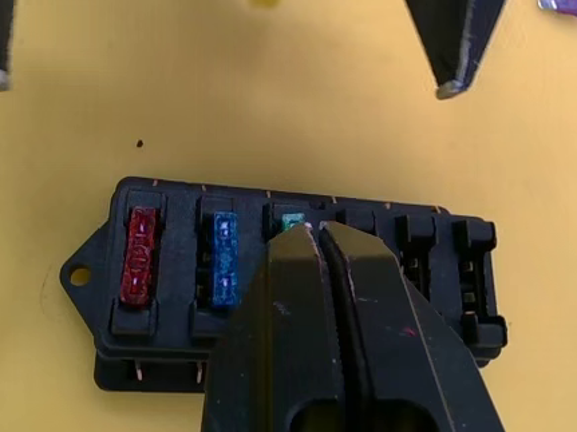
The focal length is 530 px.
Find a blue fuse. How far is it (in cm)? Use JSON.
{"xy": [224, 238], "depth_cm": 10.8}
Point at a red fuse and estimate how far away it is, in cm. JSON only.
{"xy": [143, 217], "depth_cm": 10.6}
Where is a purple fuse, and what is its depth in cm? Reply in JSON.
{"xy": [569, 0], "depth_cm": 19.4}
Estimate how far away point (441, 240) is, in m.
0.13
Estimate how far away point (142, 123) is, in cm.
14.2
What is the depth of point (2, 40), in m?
0.08
